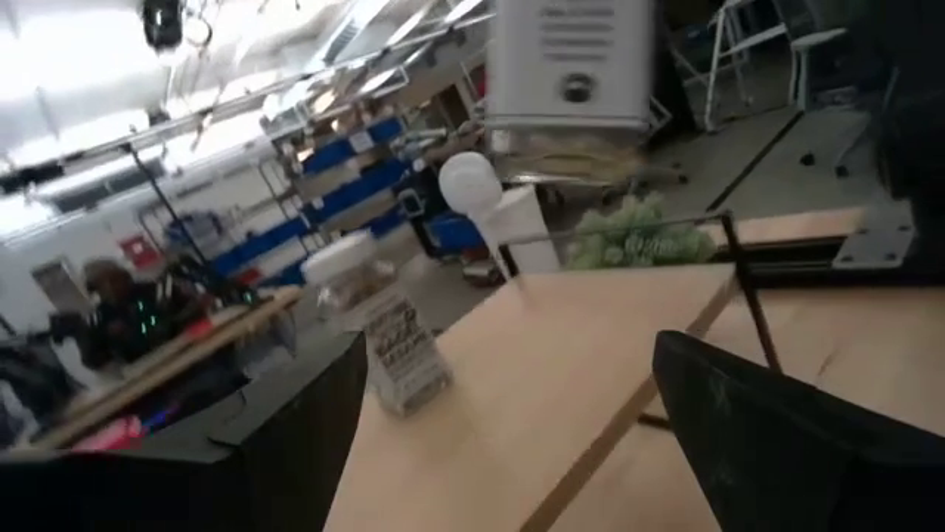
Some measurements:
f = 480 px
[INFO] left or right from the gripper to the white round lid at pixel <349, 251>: Left
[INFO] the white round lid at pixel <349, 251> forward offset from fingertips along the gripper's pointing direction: 16.0cm
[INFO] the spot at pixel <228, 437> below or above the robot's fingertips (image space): Below
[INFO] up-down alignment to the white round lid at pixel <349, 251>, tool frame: 2.7cm down
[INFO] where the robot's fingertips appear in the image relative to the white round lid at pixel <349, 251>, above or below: Below
